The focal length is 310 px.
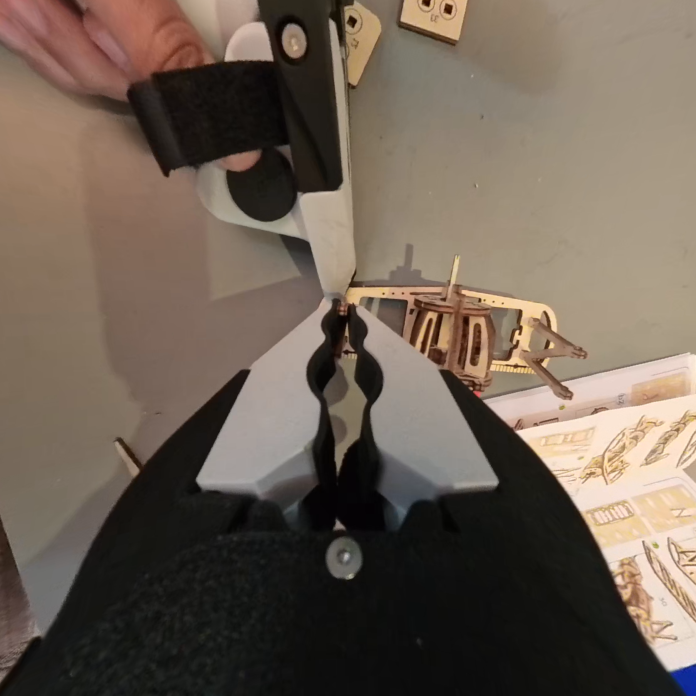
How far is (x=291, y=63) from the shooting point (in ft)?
0.24

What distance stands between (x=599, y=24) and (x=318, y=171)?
182 millimetres

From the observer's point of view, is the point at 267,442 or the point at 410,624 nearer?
the point at 410,624

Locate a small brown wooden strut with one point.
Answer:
(344, 310)

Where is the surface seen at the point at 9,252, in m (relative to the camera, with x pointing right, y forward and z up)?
(-0.158, 0.145, 0.045)

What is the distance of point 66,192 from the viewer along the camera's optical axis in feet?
0.47

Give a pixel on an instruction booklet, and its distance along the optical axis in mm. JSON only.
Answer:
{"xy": [628, 470], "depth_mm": 207}

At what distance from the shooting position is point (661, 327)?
0.654ft

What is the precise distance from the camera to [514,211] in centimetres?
17.1

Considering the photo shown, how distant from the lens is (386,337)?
111 mm

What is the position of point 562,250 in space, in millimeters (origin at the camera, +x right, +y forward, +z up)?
(126, 179, 57)

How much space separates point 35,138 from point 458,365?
0.685 feet

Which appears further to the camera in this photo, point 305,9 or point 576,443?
point 576,443

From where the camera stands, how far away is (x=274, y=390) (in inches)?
3.47

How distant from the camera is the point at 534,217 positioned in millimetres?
173

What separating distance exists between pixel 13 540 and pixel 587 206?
0.38m

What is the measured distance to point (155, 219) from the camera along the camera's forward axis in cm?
15.0

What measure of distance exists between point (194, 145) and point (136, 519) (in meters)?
0.10

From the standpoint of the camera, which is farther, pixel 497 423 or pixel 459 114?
pixel 459 114
